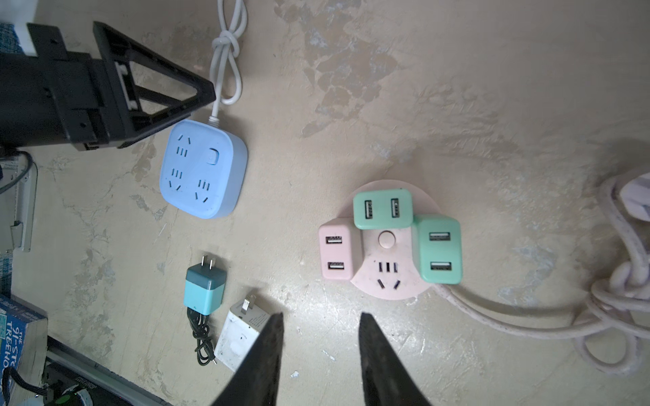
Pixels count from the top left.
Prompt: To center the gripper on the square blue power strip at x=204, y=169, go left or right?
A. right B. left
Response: B

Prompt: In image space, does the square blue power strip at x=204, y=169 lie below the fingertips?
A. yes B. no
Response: B

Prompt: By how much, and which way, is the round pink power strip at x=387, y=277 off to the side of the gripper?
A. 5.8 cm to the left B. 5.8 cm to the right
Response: B

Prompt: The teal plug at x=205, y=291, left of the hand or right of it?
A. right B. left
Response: B

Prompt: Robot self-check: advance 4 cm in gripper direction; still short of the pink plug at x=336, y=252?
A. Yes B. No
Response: A

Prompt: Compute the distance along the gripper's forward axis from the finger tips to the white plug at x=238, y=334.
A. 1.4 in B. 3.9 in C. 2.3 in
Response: B

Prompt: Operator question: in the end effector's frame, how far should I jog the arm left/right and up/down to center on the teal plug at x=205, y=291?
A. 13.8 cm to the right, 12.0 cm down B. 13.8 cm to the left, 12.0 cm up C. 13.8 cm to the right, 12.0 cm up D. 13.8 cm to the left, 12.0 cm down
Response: D

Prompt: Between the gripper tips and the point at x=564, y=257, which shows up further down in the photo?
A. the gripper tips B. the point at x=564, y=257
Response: A

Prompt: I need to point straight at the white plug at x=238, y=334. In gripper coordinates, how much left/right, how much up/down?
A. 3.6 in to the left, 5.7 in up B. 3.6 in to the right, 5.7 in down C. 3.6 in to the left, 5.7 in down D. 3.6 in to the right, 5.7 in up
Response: C

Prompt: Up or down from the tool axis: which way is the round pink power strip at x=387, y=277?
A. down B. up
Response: A

